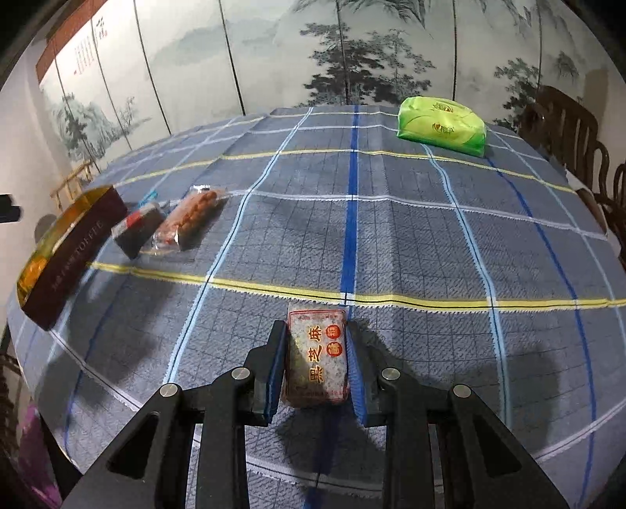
(1) i need the depth for the spot at (166, 223)
A) 7.9 inches B) 15.5 inches C) 4.0 inches D) 30.4 inches
Solution: A
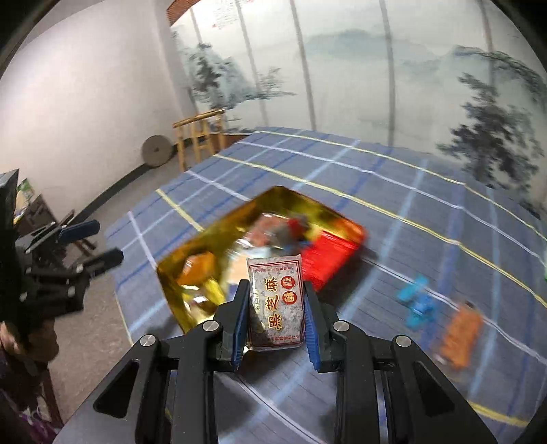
(2) i need the depth for the spot at (161, 171)
A) 98.5 inches B) 424.1 inches C) 204.4 inches
Solution: A
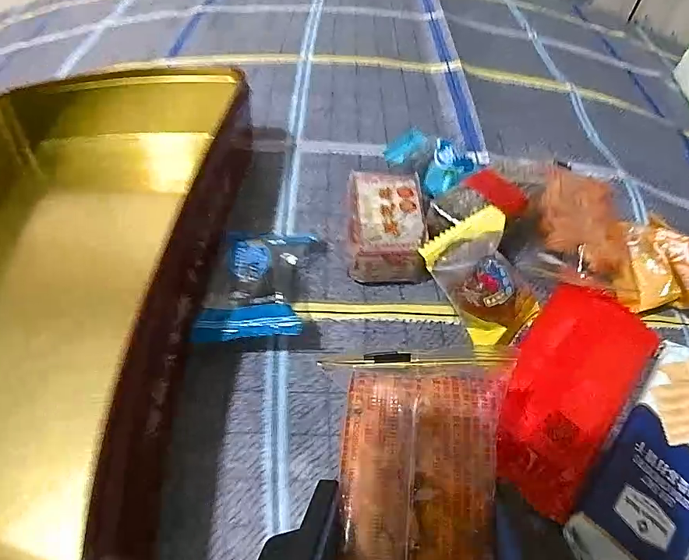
(3) i need the depth for the spot at (437, 394)
A) 9.4 inches B) 41.5 inches C) 19.7 inches D) 4.4 inches
Solution: D
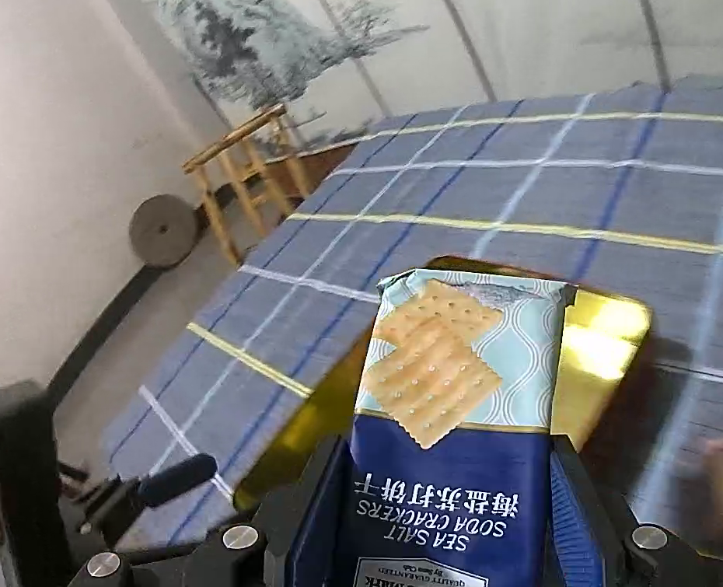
(4) i need the depth for the spot at (64, 134)
A) 98.3 inches B) 55.3 inches C) 31.1 inches D) 17.5 inches
Solution: A
